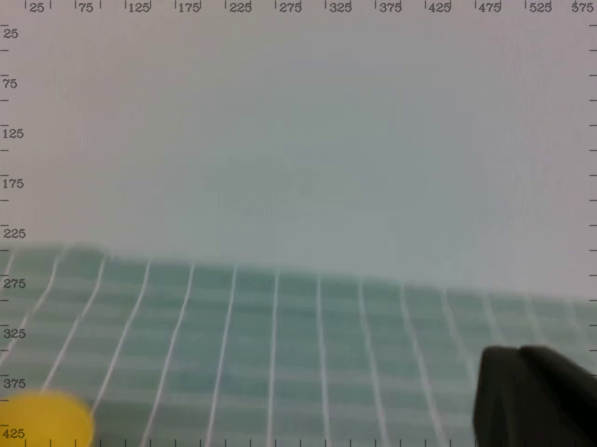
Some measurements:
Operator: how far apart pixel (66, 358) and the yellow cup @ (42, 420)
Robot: approx. 149 mm
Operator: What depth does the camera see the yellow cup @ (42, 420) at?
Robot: approx. 371 mm
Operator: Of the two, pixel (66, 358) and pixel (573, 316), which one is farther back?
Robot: pixel (573, 316)
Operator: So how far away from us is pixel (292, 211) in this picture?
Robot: approx. 614 mm
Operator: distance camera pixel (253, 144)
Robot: approx. 571 mm
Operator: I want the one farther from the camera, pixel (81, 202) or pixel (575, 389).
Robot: pixel (81, 202)
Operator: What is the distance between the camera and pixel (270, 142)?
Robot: approx. 570 mm
